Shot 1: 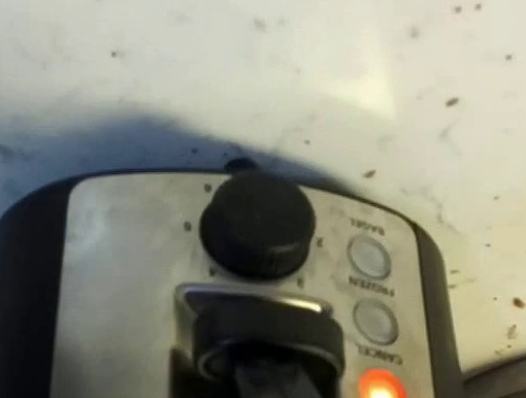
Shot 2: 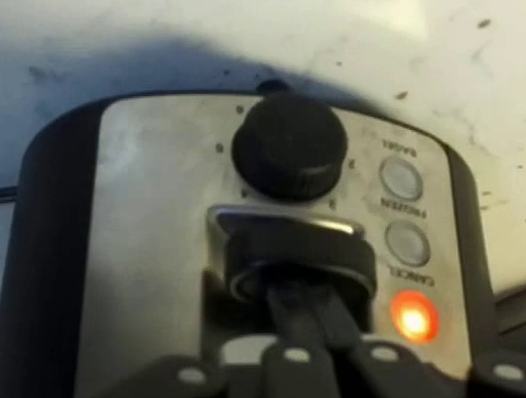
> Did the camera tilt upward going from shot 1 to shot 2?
no
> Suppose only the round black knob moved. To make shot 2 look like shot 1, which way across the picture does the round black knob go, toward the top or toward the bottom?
toward the bottom
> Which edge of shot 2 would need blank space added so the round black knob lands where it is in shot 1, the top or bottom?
top
